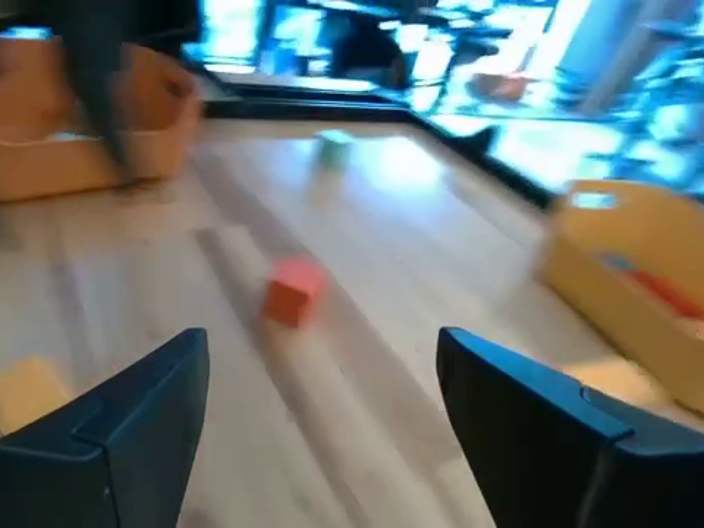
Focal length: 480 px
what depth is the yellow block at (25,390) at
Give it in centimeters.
21.3 centimeters
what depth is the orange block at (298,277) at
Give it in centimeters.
29.9 centimeters
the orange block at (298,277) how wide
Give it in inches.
1.3 inches
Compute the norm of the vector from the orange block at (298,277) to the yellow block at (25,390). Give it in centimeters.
16.0 centimeters
